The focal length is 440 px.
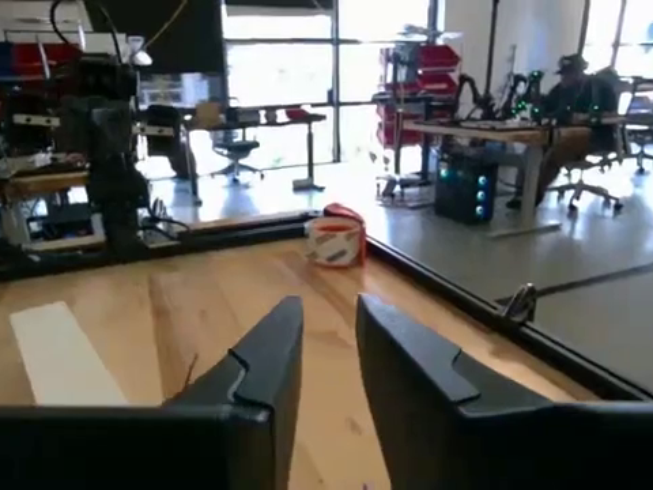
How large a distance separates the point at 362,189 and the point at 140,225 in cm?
362.0

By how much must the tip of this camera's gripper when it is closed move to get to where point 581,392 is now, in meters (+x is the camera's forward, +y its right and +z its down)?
(0.273, 0.212, 0.108)

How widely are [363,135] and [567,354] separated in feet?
14.066

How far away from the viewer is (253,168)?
4084 millimetres

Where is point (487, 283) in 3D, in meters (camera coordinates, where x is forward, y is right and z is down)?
(2.481, 0.892, 0.214)

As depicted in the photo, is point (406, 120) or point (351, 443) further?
point (406, 120)

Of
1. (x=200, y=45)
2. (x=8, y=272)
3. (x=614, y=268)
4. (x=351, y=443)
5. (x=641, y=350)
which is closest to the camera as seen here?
(x=351, y=443)

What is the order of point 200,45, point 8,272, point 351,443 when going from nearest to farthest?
point 351,443 → point 8,272 → point 200,45

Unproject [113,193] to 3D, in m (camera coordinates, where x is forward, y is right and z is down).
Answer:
(0.629, -0.315, -0.076)

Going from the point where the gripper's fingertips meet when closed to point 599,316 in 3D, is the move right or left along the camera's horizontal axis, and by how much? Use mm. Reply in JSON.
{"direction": "right", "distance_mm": 1316}

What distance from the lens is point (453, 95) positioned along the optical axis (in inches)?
153.36

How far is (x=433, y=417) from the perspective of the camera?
0.063 metres

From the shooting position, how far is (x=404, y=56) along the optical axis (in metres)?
3.867

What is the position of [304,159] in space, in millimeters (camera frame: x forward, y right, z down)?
(4275, -226, -833)

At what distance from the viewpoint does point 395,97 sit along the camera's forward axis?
12.651 feet

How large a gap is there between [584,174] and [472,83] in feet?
4.973

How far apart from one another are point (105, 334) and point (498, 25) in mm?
4386

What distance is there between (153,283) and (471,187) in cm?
305.8

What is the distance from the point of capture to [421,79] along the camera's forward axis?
12.876 ft

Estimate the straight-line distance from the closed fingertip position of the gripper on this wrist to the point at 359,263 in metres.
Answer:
0.544

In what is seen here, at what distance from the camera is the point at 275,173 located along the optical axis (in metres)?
4.291

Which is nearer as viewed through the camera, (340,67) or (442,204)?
(442,204)

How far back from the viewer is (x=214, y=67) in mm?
3920

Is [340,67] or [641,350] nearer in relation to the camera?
[641,350]

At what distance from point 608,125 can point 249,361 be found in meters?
4.060

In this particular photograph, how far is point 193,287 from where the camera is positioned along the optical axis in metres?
0.594

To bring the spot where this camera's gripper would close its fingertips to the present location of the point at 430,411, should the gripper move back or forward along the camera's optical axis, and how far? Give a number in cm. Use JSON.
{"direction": "back", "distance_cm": 4.6}
